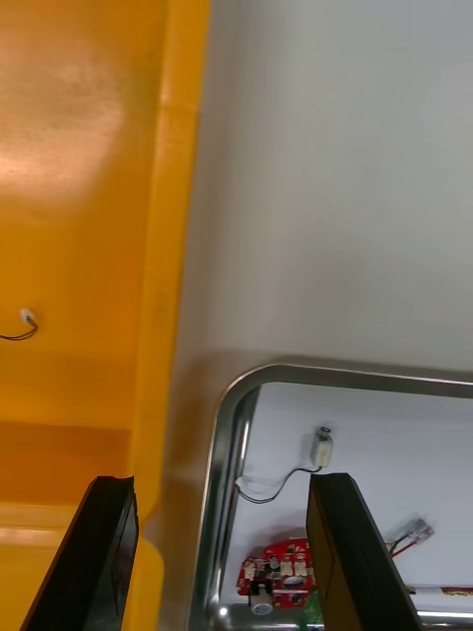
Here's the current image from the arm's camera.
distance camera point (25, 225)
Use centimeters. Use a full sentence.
The camera sees point (25, 225) at a depth of 22.5 cm.

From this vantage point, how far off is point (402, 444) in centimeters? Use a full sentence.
Measured from the camera, point (402, 444) is 28.3 cm away.

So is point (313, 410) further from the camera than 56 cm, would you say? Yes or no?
no

